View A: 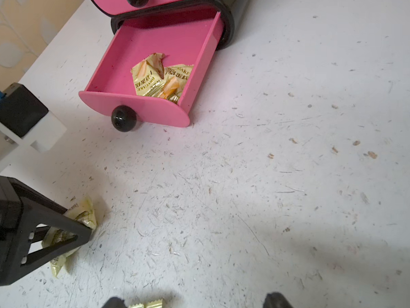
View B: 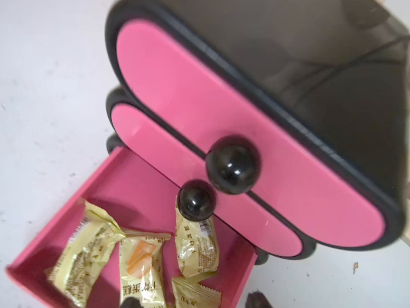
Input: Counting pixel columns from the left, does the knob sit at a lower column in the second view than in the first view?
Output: no
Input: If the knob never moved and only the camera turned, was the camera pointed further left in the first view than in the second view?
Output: no
